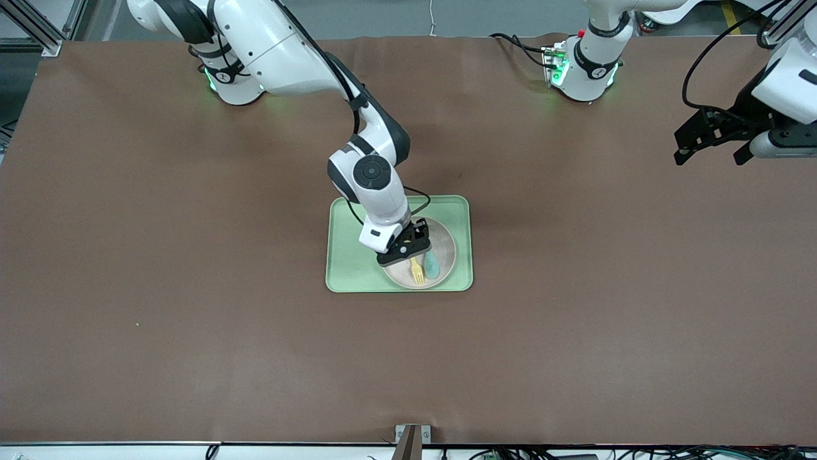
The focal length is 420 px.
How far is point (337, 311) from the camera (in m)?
1.076
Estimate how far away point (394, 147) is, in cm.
83.3
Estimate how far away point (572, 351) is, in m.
1.027
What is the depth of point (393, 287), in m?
1.084
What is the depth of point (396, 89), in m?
1.308
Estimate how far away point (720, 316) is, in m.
1.048
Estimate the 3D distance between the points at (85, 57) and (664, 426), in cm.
196.8
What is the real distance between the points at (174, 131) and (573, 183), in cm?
119.1
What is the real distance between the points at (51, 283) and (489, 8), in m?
2.480
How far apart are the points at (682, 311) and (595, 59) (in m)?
0.695
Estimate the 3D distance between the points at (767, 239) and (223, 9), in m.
1.376
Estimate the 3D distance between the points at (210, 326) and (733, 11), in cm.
319.8
